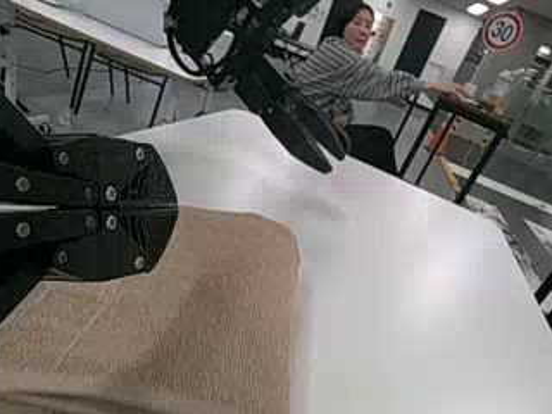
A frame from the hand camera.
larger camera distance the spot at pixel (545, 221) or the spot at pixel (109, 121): the spot at pixel (545, 221)
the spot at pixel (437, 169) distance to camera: 15 feet
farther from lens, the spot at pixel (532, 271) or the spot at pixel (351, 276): the spot at pixel (532, 271)
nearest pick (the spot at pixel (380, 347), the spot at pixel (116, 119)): the spot at pixel (380, 347)
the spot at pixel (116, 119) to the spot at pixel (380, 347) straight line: 9 feet
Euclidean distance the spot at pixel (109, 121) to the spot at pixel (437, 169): 12 feet
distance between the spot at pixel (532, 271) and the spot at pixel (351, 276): 10 feet
